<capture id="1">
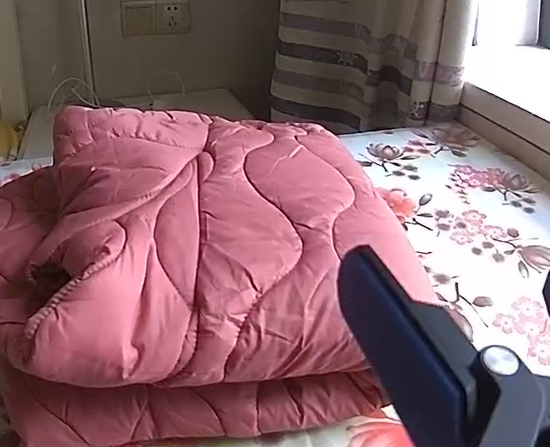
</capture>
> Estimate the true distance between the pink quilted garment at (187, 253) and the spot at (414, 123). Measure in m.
0.600
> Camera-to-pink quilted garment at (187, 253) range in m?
0.274
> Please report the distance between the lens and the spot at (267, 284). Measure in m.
0.271
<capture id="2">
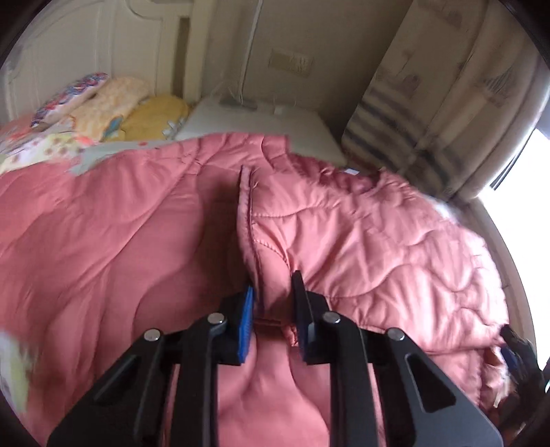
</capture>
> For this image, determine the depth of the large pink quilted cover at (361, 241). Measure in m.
0.162
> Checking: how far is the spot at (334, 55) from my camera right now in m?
0.645
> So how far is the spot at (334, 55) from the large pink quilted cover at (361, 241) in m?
0.886
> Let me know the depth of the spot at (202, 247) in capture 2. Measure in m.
0.150
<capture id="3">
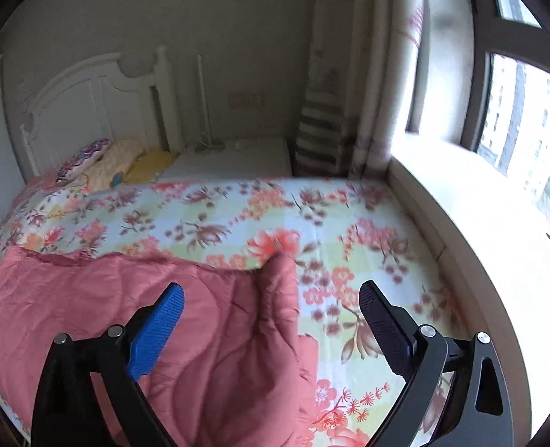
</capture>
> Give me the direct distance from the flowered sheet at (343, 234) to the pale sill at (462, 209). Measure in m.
0.208
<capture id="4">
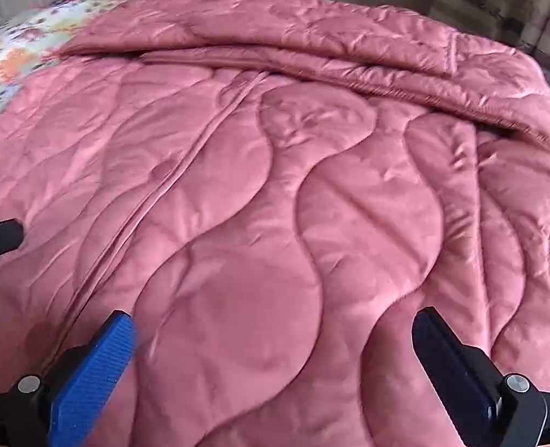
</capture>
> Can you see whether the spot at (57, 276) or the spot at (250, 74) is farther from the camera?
spot at (250, 74)
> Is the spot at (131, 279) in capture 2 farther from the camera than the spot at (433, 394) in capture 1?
Yes
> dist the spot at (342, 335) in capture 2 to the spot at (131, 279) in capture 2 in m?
0.132
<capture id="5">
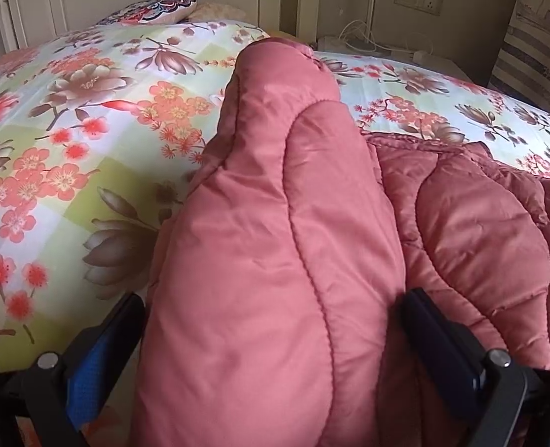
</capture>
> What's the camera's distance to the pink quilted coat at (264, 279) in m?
0.089
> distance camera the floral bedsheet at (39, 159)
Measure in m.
0.163
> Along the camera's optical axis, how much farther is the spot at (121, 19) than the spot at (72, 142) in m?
0.452
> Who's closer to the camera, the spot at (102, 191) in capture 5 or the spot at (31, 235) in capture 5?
spot at (31, 235) in capture 5
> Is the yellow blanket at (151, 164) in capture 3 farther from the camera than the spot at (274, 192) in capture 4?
Yes
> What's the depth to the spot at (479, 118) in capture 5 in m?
0.296
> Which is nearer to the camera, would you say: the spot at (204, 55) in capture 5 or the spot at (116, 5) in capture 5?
spot at (204, 55) in capture 5
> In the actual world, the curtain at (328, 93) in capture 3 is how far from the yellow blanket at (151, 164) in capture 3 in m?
0.822
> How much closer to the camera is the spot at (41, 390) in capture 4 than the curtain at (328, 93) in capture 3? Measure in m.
0.594
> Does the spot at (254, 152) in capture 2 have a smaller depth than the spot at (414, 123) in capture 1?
Yes
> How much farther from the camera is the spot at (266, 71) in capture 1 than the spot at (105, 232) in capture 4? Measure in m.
1.212
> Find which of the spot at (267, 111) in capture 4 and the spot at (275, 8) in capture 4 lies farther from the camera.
spot at (275, 8) in capture 4
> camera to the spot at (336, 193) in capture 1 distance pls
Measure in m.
0.350
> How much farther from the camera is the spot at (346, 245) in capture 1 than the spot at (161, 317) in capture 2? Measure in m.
0.195
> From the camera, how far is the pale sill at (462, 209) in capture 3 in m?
0.260
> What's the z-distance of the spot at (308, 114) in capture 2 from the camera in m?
0.811
